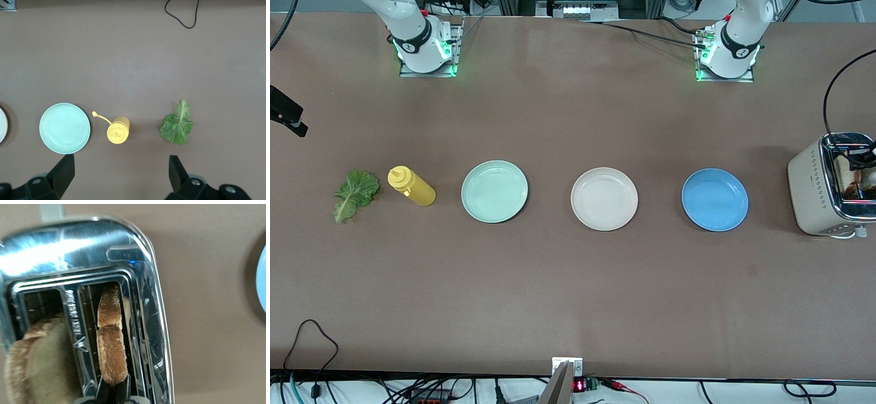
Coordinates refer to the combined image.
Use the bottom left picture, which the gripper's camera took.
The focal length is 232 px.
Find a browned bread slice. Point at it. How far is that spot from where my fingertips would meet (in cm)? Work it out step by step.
Where the fingertips would meet: at (115, 387), depth ~ 16.4 cm
Browned bread slice: at (112, 339), depth ~ 15.4 cm
Ahead = object depth - fingertip depth = 15.4 - 16.4 = -1.0 cm
Right of the fingertips ~ -0.2 cm
Down from the fingertips ~ -3.5 cm
Total distance = sqrt(ahead**2 + right**2 + down**2) = sqrt((-1.0)**2 + (-0.2)**2 + (-3.5)**2) = 3.6 cm
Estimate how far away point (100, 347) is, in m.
0.154
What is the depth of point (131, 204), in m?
0.350
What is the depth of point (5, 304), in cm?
20.5
